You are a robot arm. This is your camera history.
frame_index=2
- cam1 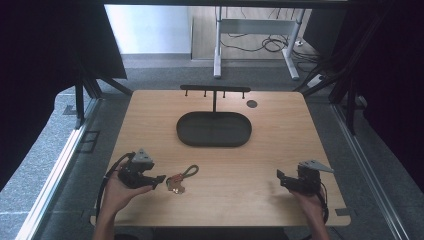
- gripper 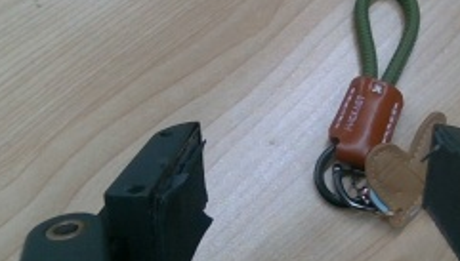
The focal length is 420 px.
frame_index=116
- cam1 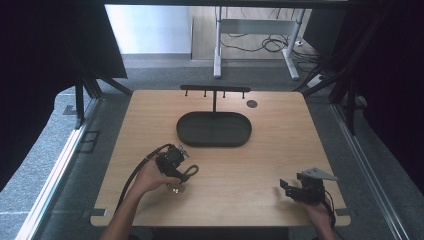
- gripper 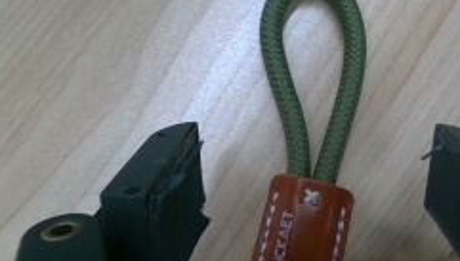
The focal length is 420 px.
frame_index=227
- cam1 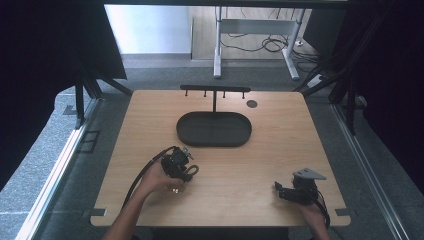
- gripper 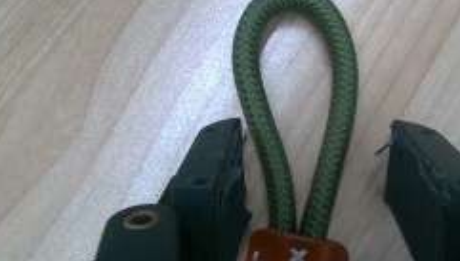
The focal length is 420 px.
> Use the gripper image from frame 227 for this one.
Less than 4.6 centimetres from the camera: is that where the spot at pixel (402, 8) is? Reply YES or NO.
NO
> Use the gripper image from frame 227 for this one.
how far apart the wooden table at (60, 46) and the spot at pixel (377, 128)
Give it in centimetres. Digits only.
8.9
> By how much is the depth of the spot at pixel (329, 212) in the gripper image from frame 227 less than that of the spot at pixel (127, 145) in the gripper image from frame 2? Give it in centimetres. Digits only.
8.9
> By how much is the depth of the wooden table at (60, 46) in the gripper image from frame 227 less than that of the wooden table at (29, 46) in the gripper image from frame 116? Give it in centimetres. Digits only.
2.1
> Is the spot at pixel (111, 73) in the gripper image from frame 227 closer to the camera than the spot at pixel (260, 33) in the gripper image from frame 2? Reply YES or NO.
YES
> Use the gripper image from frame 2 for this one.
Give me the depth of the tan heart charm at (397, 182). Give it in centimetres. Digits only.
15.5
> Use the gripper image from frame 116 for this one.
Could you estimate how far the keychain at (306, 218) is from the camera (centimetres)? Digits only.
11.5
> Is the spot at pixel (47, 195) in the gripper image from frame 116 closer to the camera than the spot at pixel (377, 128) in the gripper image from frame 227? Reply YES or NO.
NO
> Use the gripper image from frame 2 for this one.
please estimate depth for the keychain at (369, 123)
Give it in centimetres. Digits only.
16.9
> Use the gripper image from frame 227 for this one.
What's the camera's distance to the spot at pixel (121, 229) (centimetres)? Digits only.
7.1
